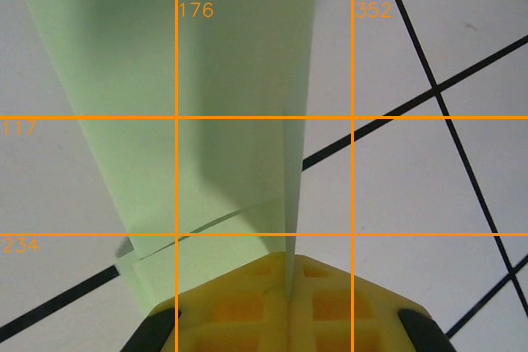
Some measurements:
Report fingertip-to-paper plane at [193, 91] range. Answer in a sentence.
I'd put it at 0.067m.
